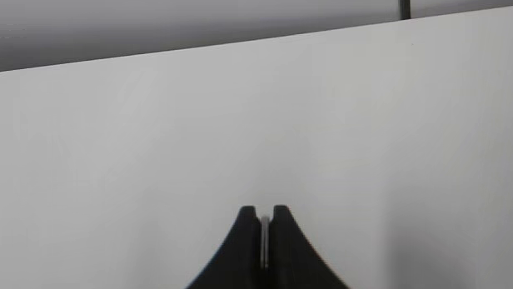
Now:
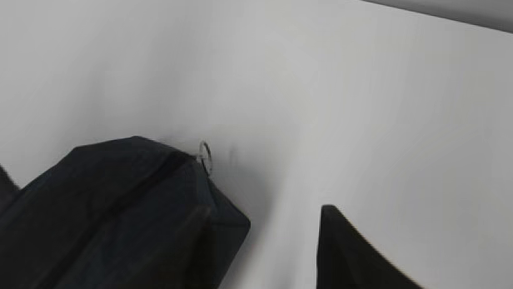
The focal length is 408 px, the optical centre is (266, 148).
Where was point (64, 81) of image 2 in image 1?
[77, 229]
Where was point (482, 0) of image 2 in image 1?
out of view
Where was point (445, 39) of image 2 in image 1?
out of view
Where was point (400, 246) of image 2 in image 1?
out of view
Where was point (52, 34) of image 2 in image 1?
[64, 172]
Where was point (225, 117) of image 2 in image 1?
hidden
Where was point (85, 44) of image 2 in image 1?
[100, 174]
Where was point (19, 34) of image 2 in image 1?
[28, 183]
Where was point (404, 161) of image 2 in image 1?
out of view
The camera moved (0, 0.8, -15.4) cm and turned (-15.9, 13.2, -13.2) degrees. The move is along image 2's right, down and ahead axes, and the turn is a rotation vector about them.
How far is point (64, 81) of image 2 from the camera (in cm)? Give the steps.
Same point in image 1: (77, 229)
Lens distortion: small
With the camera's turn undone = (77, 229) rotated by (15.9, -13.2, 13.2) degrees = (-55, 55)
Parallax in x = -55 - 64 = -119 px
Pixels from centre = -55 - 266 = -321 px
Depth = (focal length · move right - pixels from centre · move ahead) / parallax = (408 · 0 - (-321) · (-15.4)) / (-119) = (0 - 4943.4) / (-119) = -4943.4 / (-119) = 41.5 cm
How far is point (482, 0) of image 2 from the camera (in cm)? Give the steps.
Same point in image 1: out of view, so can't triangulate
Depth ≈ 37.0 cm
